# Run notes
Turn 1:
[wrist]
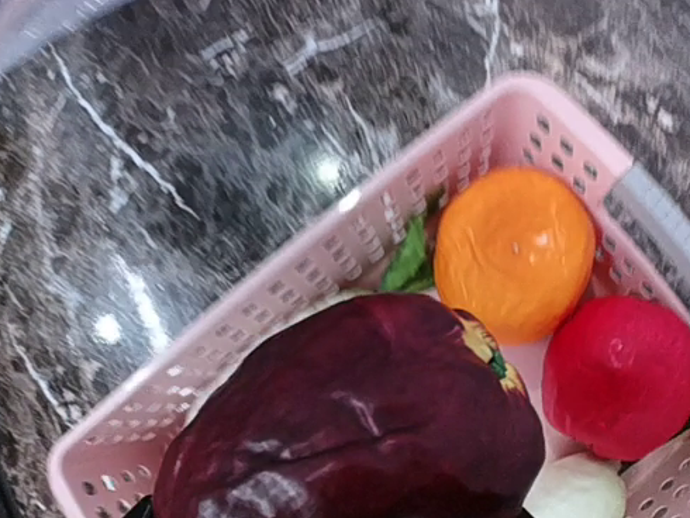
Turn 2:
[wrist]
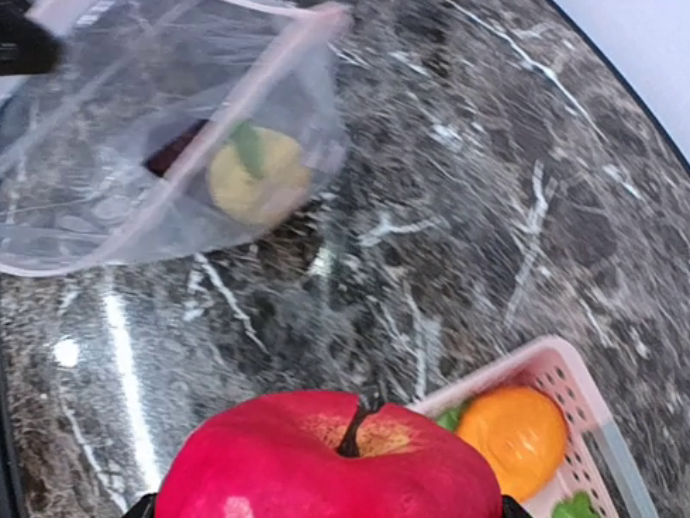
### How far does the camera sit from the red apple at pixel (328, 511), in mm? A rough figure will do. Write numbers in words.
sixty-four millimetres

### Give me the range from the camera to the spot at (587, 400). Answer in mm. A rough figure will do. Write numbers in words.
two hundred fifty-nine millimetres

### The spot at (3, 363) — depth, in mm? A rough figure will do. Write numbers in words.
three hundred fifty-five millimetres

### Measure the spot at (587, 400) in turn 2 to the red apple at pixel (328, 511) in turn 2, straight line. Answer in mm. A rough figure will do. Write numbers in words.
two hundred fifty-one millimetres

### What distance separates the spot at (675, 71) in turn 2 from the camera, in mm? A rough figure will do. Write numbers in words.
four hundred eighteen millimetres

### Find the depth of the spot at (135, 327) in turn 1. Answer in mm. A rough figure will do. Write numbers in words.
two hundred eighty-seven millimetres

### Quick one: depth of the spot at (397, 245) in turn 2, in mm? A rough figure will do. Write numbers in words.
three hundred ninety-three millimetres

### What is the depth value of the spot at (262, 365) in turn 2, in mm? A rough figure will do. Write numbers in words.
three hundred fifty-five millimetres

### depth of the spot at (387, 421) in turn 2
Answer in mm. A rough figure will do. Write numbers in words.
ninety-eight millimetres

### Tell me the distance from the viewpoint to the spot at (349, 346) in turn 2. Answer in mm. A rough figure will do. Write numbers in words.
three hundred fifty-nine millimetres

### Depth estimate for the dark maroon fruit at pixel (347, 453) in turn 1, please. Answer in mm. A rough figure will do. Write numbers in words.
sixty-five millimetres

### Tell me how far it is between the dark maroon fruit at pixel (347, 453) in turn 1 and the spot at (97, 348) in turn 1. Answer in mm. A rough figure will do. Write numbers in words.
two hundred eighty millimetres

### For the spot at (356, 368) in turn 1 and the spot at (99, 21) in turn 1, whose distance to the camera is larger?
the spot at (99, 21) in turn 1

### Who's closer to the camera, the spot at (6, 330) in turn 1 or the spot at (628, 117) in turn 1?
the spot at (628, 117) in turn 1

